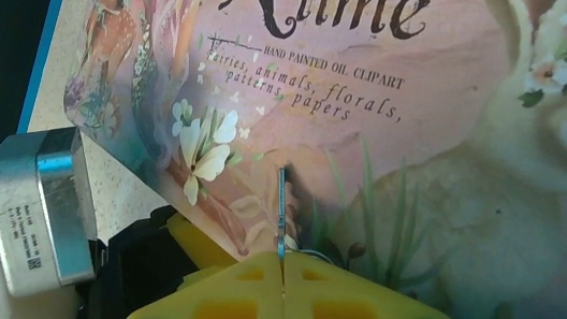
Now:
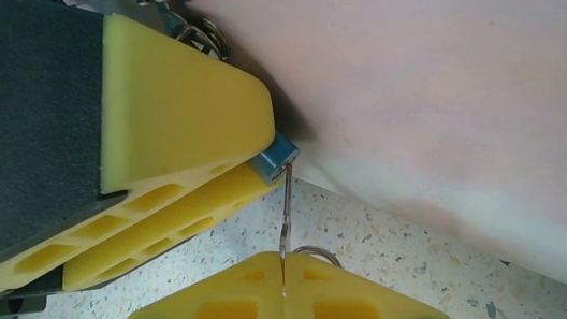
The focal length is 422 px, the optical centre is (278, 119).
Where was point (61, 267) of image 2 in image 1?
out of view
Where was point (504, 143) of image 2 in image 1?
out of view
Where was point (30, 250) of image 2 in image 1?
out of view
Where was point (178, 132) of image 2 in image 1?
out of view
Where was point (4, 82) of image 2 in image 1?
out of view
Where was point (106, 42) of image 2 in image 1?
out of view
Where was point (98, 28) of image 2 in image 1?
moved
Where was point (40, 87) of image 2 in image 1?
out of view
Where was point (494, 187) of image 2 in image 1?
out of view
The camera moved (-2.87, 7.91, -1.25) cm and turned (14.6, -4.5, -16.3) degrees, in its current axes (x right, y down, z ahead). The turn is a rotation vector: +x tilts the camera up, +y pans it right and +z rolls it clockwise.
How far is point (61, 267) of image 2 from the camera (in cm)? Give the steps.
In image 1: out of view, so can't triangulate
Estimated depth ≈ 10.3 cm
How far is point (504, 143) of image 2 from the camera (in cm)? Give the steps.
In image 1: out of view, so can't triangulate
Estimated depth ≈ 6.5 cm
